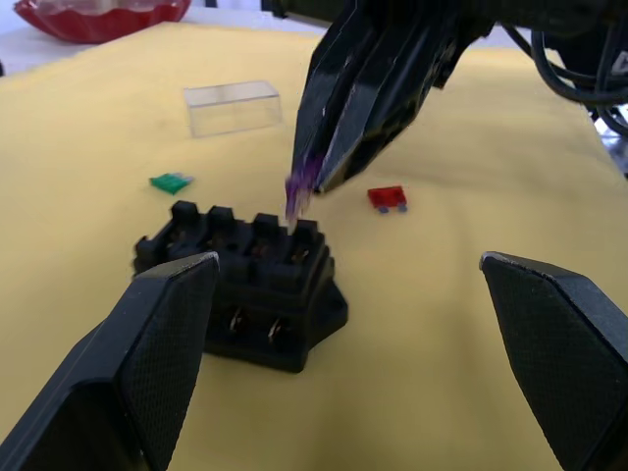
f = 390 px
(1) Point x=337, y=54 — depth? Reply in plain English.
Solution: Maybe 10.9 cm.
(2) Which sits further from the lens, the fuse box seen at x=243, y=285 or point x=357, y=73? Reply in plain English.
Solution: I think the fuse box seen at x=243, y=285.
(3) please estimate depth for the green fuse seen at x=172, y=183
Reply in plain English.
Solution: 23.3 cm or so.
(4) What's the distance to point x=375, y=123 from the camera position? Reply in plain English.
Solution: About 10.0 cm from the camera.
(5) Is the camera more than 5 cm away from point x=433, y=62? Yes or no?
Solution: Yes
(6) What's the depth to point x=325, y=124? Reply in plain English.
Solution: It's 10.4 cm away.
